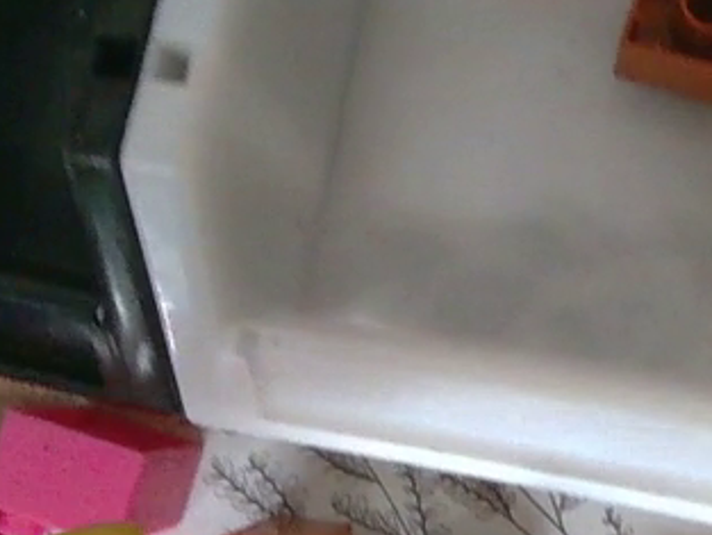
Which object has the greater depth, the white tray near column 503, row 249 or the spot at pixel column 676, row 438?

The white tray near column 503, row 249.

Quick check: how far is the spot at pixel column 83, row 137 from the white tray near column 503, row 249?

I'd say 98 millimetres.

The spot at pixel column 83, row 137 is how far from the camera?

140 millimetres, roughly.

